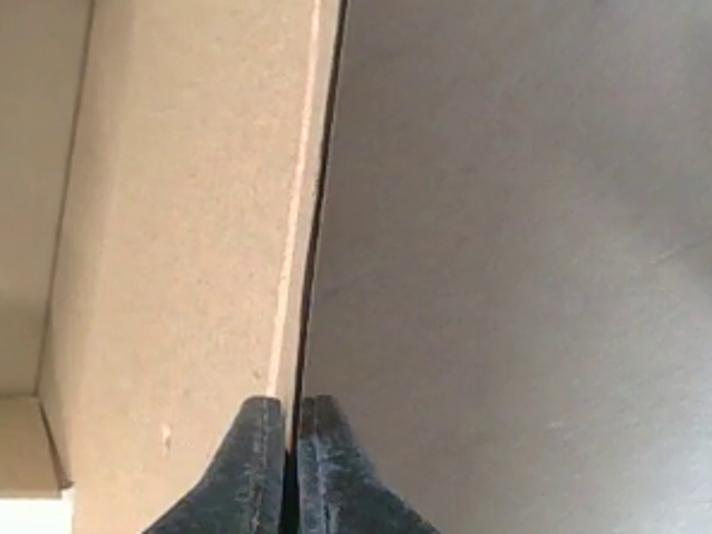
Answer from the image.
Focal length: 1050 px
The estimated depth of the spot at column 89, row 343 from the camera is 228 mm.
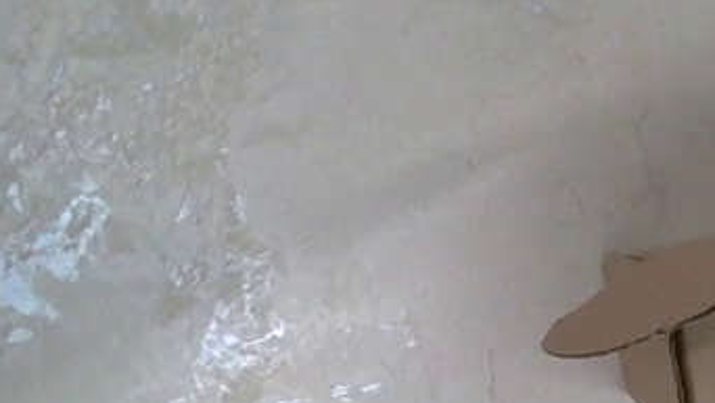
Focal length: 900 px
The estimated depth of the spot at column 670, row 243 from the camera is 302 mm.
